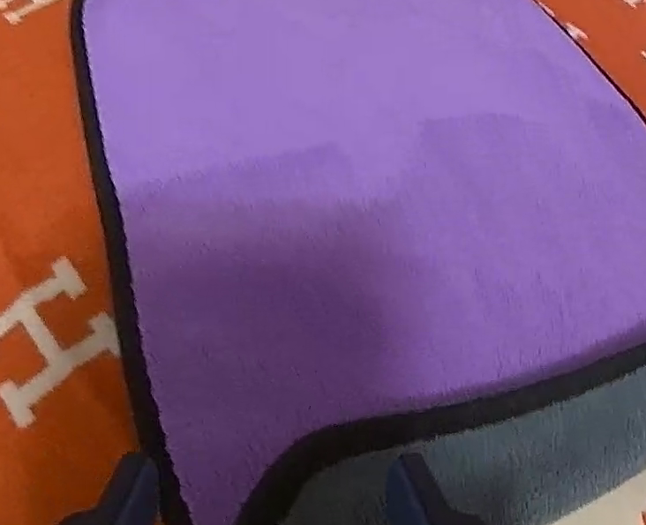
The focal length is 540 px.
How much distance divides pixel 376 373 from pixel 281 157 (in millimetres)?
93

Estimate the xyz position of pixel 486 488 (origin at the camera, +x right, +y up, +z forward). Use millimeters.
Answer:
(47, -61, 136)

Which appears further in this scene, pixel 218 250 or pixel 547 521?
pixel 218 250

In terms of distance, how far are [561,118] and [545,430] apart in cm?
17.4

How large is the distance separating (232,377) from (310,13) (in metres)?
0.20

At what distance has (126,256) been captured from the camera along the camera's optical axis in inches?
6.98

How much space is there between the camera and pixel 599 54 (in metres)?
0.32

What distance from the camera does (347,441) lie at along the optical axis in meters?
0.13

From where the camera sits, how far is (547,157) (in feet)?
0.78

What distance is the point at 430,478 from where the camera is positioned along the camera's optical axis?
10.2cm

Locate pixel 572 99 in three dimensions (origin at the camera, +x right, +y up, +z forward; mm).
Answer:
(138, 92, 268)

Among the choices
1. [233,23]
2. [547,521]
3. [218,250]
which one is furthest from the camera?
[233,23]

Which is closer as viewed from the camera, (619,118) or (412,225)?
(412,225)

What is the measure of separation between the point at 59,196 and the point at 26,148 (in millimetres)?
36

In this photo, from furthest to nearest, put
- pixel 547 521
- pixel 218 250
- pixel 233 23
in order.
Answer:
pixel 233 23, pixel 218 250, pixel 547 521

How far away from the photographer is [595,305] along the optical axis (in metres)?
0.20

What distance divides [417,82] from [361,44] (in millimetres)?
37

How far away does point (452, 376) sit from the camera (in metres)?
0.17

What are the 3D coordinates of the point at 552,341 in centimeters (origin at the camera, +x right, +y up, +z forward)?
(8.4, -2.6, 18.3)

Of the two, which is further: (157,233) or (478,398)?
(157,233)

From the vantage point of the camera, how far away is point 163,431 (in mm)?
147

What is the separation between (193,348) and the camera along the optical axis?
0.16 metres
